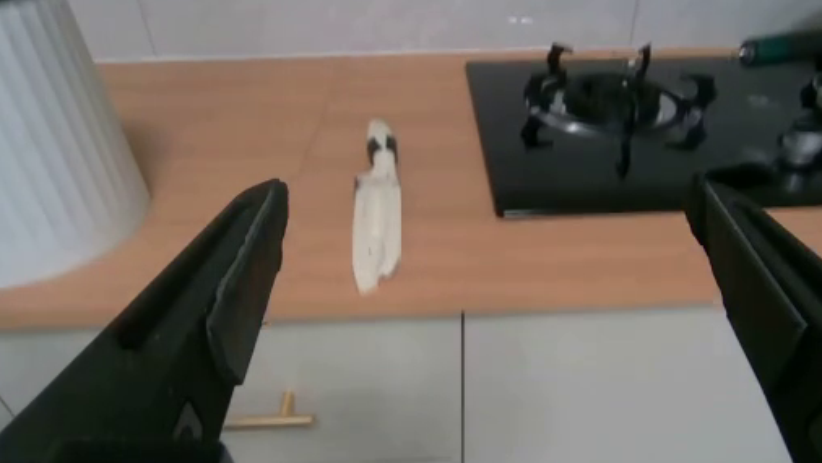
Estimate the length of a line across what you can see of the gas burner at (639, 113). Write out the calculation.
Actual span ≈ 21.6 cm
Opposite edges: (529, 79), (703, 133)
Apparent span = √((703 − 529)² + (133 − 79)²) = 182 px
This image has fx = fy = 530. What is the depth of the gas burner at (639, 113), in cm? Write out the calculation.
Depth = focal length × actual span ÷ apparent span = 530 × 21.6 ÷ 182 = 62.9 cm
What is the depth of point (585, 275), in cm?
41.3
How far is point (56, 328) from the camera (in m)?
0.380
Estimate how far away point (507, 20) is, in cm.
84.9
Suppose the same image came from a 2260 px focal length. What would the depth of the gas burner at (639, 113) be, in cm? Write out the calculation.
Depth = focal length × actual span ÷ apparent span = 2260 × 21.6 ÷ 182 = 268.2 cm
